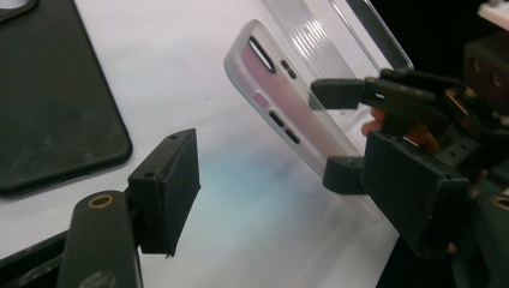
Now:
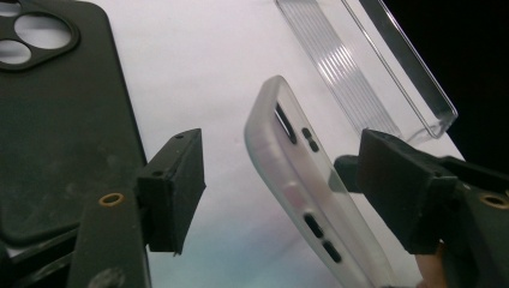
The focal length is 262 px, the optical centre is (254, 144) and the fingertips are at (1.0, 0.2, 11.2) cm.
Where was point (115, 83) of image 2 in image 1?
[81, 43]
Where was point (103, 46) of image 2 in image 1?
[65, 7]
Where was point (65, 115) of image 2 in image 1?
[34, 74]
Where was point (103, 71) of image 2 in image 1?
[68, 31]
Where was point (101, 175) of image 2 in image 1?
[78, 129]
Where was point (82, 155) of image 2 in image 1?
[56, 111]
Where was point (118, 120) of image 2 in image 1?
[88, 78]
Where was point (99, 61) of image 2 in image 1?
[62, 22]
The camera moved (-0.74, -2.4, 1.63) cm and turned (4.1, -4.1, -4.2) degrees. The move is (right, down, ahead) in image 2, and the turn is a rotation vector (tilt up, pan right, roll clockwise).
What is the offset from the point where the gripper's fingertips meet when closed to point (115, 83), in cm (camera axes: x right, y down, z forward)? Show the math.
Same point in image 1: (81, 43)
Lens distortion: small
Corrected for the turn = (81, 43) rotated by (-4.1, 4.1, 4.2) degrees = (117, 57)
Parallax in y = 57 - 83 = -26 px
Pixels from centre = 57 - 144 = -87 px
Depth = (focal length · move down - pixels from centre · move ahead) / parallax = (262 · (-2.4) - (-87) · 1.63) / (-26) = (-628.8 - (-141.81)) / (-26) = -486.99 / (-26) = 18.7 cm
Right of the camera = (x - centre x) · depth / focal length = (115 - 254) · 18.7 / 262 = -9.9 cm
Down from the camera = (y - centre y) · depth / focal length = (83 - 144) · 18.7 / 262 = -4.4 cm
Offset = (right, down, depth) - fingertips = (-9.9, -4.4, 18.7) - (1.0, 0.2, 11.2) = (-10.9, -4.6, 7.5) cm
Is that point where the fingertips would close? no
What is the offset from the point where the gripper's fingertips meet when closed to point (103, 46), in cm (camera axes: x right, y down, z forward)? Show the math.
Same point in image 1: (65, 7)
Lens distortion: small
Corrected for the turn = (65, 7) rotated by (-4.1, 4.1, 4.2) degrees = (107, 24)
Parallax in y = 24 - 46 = -22 px
Pixels from centre = 24 - 144 = -120 px
Depth = (focal length · move down - pixels from centre · move ahead) / parallax = (262 · (-2.4) - (-120) · 1.63) / (-22) = (-628.8 - (-195.6)) / (-22) = -433.2 / (-22) = 19.7 cm
Right of the camera ≈ -11.5 cm
Down from the camera ≈ -7.5 cm
Offset = (right, down, depth) - fingertips = (-11.5, -7.5, 19.7) - (1.0, 0.2, 11.2) = (-12.5, -7.7, 8.5) cm
Is that point where the fingertips would close? no
